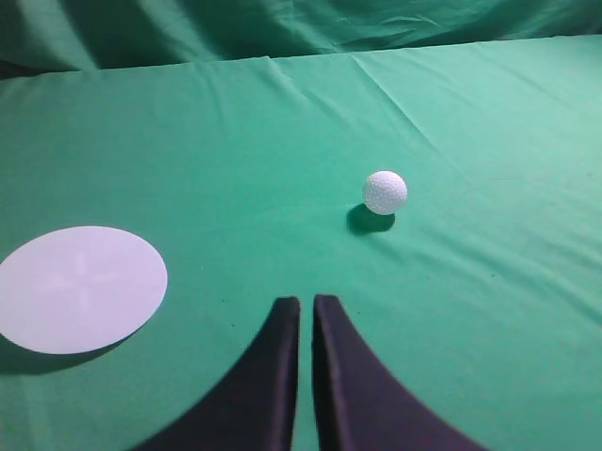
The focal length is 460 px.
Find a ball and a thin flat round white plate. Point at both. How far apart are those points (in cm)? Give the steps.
Ball: at (385, 193), depth ≈ 39.3 cm
Thin flat round white plate: at (80, 288), depth ≈ 33.6 cm
Difference in the image plane ≈ 24.1 cm
Depth difference = 39.3 - 33.6 = 5.7 cm
Straight-line distance = √(difference in the image plane² + depth difference²) = √(24.1² + 5.7²) = 24.8 cm
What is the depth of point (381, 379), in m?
0.08
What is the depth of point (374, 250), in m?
0.39
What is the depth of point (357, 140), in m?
0.53
